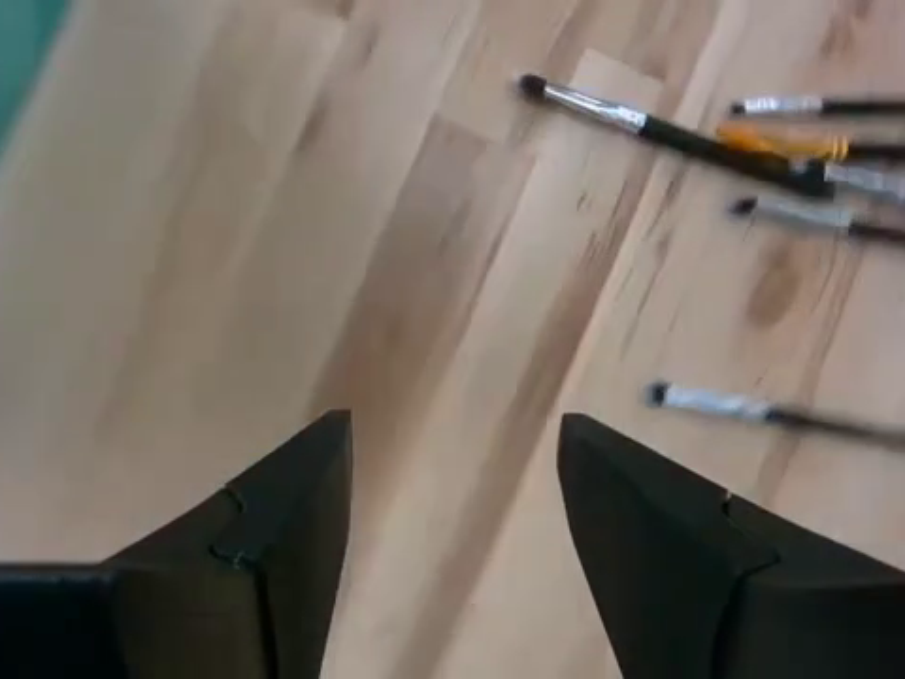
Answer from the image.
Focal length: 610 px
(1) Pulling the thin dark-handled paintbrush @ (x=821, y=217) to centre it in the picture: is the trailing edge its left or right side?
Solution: Right.
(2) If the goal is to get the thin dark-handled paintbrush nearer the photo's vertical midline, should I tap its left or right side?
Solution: Right.
